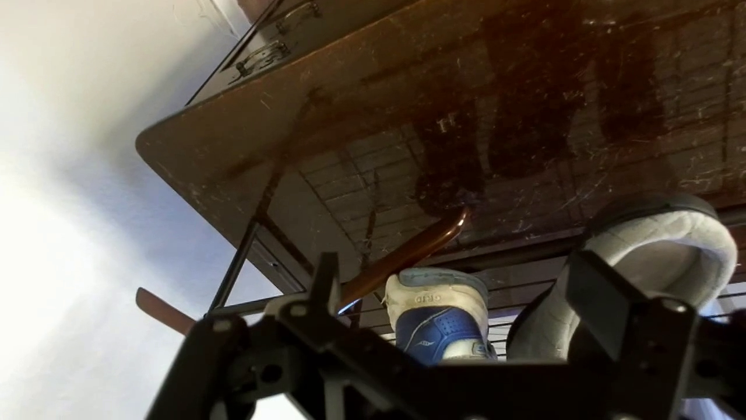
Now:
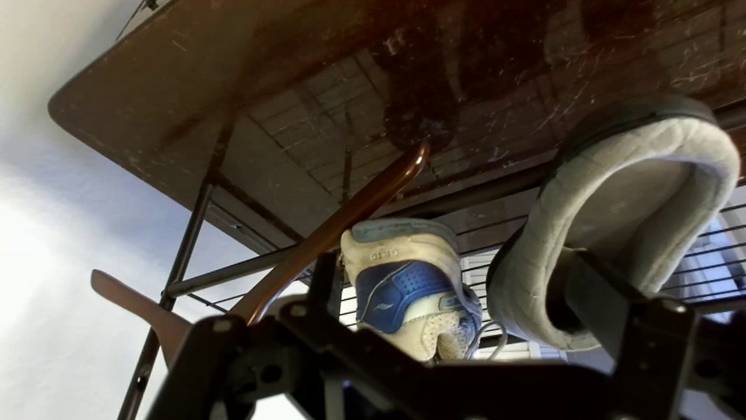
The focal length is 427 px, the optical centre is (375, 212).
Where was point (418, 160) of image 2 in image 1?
[460, 222]
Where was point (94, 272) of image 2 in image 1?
[140, 289]
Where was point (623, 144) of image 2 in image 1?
[643, 226]
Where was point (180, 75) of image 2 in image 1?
[259, 127]
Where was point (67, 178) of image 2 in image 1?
[119, 203]
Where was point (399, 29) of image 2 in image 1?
[452, 113]
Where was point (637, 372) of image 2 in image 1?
on the gripper
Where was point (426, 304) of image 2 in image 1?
[462, 346]
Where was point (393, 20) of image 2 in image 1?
[448, 105]
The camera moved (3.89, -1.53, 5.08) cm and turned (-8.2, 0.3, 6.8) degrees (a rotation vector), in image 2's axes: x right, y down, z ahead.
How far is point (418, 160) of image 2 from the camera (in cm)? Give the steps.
In image 1: (460, 222)
Lens distortion: small
Corrected for the turn = (460, 222) rotated by (8.2, -0.3, -6.8) degrees = (455, 151)
Shift in x = 455 - 418 = 37 px
Pixels from centre = 455 - 375 = 80 px
Depth = (focal length * move right - pixels from centre * move ahead) / shift = (427 * 3.89 - 80 * 5.08) / 37 = (1661.03 - 406.4) / 37 = 1254.63 / 37 = 33.9 cm
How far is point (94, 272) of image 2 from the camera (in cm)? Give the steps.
In image 1: (140, 289)
Lens distortion: small
Corrected for the turn = (140, 289) rotated by (8.2, -0.3, -6.8) degrees = (149, 254)
Shift in x = 149 - 94 = 55 px
Pixels from centre = 149 - 375 = -226 px
Depth = (focal length * move right - pixels from centre * move ahead) / shift = (427 * 3.89 - (-226) * 5.08) / 55 = (1661.03 - (-1148.08)) / 55 = 2809.11 / 55 = 51.1 cm
